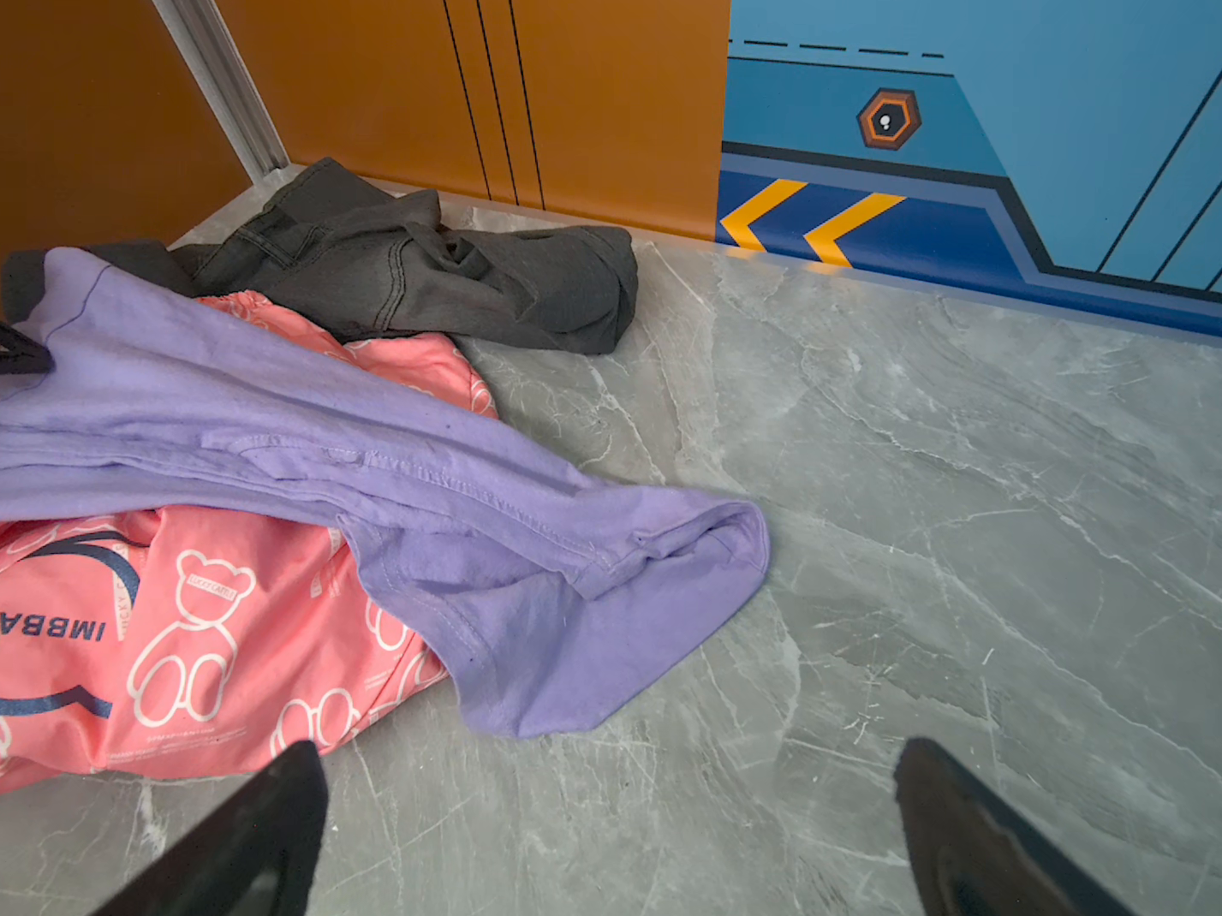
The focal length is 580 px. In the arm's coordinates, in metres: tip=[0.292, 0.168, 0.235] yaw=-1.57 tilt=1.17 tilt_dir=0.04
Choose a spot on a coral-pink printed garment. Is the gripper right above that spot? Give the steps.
Coral-pink printed garment: pixel (74, 645)
Spot straight below the gripper: (649, 889)
Gap right in the image: about -0.242 m
Gap up in the image: about 0.076 m
Image right, in the arm's axes = (cos(yaw), sin(yaw)) = (cos(-1.57), sin(-1.57)) = (0.001, -1.000)
Image up, in the arm's axes = (-sin(yaw), cos(yaw)) = (1.000, 0.001)
Move = gap right * image right + gap up * image up = -0.242 * (0.001, -1.000) + 0.076 * (1.000, 0.001) = (0.076, 0.242) m
Goal = tip + move = (0.292, 0.168) + (0.076, 0.242) = (0.368, 0.410) m
Distance to move = sqrt(0.076^2 + 0.242^2) = 0.254 m
Lined up (within 0.02 m)? 0.254 >= 0.02, so no
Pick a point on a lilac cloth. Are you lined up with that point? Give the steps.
Lilac cloth: pixel (254, 423)
Spot straight below the gripper: (649, 889)
Gap right in the image: about -0.191 m
Gap up in the image: about 0.178 m
Image right, in the arm's axes = (cos(yaw), sin(yaw)) = (cos(-1.57), sin(-1.57)) = (0.001, -1.000)
Image up, in the arm's axes = (-sin(yaw), cos(yaw)) = (1.000, 0.001)
Move = gap right * image right + gap up * image up = -0.191 * (0.001, -1.000) + 0.178 * (1.000, 0.001) = (0.178, 0.191) m
Goal = tip + move = (0.292, 0.168) + (0.178, 0.191) = (0.470, 0.359) m
Distance to move = sqrt(0.178^2 + 0.191^2) = 0.261 m
Lined up (within 0.02 m)? 0.261 >= 0.02, so no
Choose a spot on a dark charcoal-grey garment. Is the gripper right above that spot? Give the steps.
Dark charcoal-grey garment: pixel (413, 269)
Spot straight below the gripper: (649, 889)
Gap right in the image: about -0.159 m
Gap up in the image: about 0.356 m
Image right, in the arm's axes = (cos(yaw), sin(yaw)) = (cos(-1.57), sin(-1.57)) = (0.001, -1.000)
Image up, in the arm's axes = (-sin(yaw), cos(yaw)) = (1.000, 0.001)
Move = gap right * image right + gap up * image up = -0.159 * (0.001, -1.000) + 0.356 * (1.000, 0.001) = (0.356, 0.159) m
Goal = tip + move = (0.292, 0.168) + (0.356, 0.159) = (0.648, 0.327) m
Distance to move = sqrt(0.356^2 + 0.159^2) = 0.390 m
Lined up (within 0.02 m)? 0.390 >= 0.02, so no
